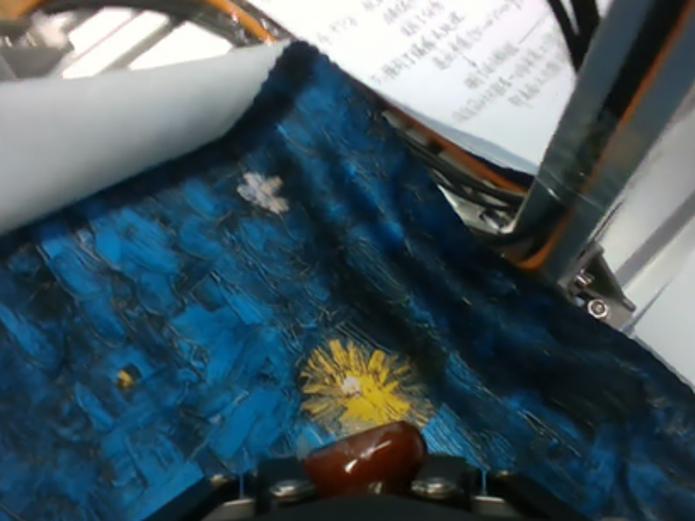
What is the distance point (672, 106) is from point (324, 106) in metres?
0.23

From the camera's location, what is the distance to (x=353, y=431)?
35.2 centimetres

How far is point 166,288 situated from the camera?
0.38 meters

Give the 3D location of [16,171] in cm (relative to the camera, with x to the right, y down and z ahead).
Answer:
(-15.5, -4.2, 37.0)

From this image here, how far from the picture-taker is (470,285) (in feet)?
1.21

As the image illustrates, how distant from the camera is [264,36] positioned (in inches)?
16.65

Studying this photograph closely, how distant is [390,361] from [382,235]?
0.06 metres

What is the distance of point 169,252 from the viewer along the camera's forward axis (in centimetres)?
38.5

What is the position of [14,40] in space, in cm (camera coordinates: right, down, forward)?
(-17.6, -11.7, 41.8)

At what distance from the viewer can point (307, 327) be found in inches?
14.53

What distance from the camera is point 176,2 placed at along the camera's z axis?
434 millimetres

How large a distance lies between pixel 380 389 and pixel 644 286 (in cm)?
13.9

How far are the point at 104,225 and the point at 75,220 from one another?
15mm

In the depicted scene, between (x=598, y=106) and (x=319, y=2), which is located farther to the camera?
(x=319, y=2)

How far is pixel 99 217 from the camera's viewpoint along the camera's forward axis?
0.39 m

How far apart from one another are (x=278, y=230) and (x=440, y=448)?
0.13 m

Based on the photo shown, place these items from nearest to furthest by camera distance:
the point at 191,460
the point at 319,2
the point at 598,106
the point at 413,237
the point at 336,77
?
the point at 598,106
the point at 191,460
the point at 413,237
the point at 336,77
the point at 319,2

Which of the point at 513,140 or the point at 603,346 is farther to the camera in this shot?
the point at 513,140

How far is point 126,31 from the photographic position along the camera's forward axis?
16.90 inches

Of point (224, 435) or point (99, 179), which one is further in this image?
point (99, 179)

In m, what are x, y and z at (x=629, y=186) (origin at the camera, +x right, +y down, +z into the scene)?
(0.092, -0.024, 0.249)

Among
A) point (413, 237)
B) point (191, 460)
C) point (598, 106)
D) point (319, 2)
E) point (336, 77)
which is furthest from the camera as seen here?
point (319, 2)

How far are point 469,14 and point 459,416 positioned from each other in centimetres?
22.3
